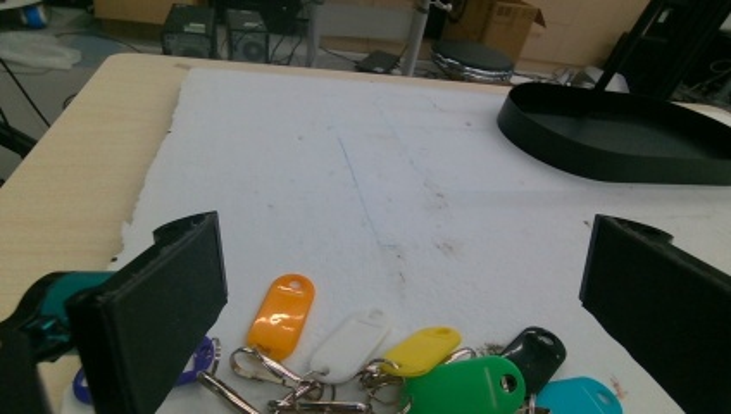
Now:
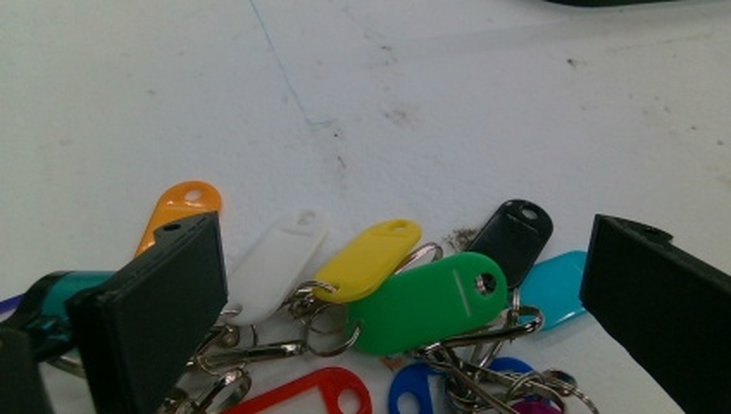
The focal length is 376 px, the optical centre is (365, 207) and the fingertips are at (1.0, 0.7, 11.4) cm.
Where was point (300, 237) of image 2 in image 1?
[371, 327]
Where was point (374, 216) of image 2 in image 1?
[425, 322]
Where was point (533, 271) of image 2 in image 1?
[548, 387]
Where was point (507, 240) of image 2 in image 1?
[528, 358]
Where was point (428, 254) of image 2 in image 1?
[466, 355]
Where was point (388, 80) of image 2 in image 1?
[440, 219]
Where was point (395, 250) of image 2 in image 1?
[441, 348]
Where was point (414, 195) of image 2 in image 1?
[455, 310]
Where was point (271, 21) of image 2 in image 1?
[356, 165]
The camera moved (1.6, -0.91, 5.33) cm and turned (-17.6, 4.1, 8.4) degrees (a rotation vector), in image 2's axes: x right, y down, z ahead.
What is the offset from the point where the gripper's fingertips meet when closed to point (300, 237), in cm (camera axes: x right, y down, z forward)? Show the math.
Same point in image 1: (371, 327)
Lens distortion: small
Corrected for the turn = (371, 327) rotated by (17.6, -4.1, -8.4) degrees = (353, 208)
Shift in x = 353 - 300 = 53 px
Pixels from centre = 353 - 365 = -12 px
Depth = (focal length * move right - pixels from centre * move ahead) / shift = (376 * 1.6 - (-12) * 5.33) / 53 = (601.6 - (-63.96)) / 53 = 665.56 / 53 = 12.6 cm
Right of the camera = (x - centre x) * depth / focal length = (300 - 365) * 12.6 / 376 = -2.2 cm
Down from the camera = (y - centre y) * depth / focal length = (237 - 207) * 12.6 / 376 = 1.0 cm
Offset = (right, down, depth) - fingertips = (-2.2, 1.0, 12.6) - (1.0, 0.7, 11.4) = (-3.2, 0.3, 1.2) cm
Between the fingers? maybe
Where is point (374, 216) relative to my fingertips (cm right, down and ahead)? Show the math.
Same point in image 1: (425, 322)
Lens distortion: small
Corrected for the turn = (425, 322) rotated by (17.6, -4.1, -8.4) degrees = (403, 195)
Shift in x = 403 - 374 = 29 px
Pixels from centre = 403 - 365 = 38 px
Depth = (focal length * move right - pixels from centre * move ahead) / shift = (376 * 1.6 - 38 * 5.33) / 29 = (601.6 - 202.54) / 29 = 399.06 / 29 = 13.8 cm
Right of the camera = (x - centre x) * depth / focal length = (374 - 365) * 13.8 / 376 = 0.3 cm
Down from the camera = (y - centre y) * depth / focal length = (216 - 207) * 13.8 / 376 = 0.3 cm
Offset = (right, down, depth) - fingertips = (0.3, 0.3, 13.8) - (1.0, 0.7, 11.4) = (-0.7, -0.4, 2.4) cm
Between the fingers? no
